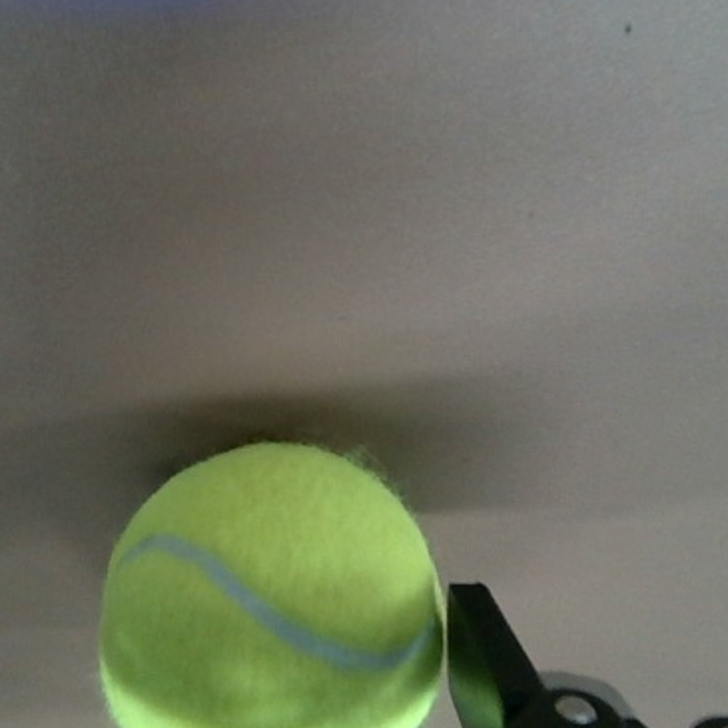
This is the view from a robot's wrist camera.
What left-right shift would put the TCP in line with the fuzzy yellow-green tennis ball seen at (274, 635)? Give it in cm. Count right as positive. 1.1
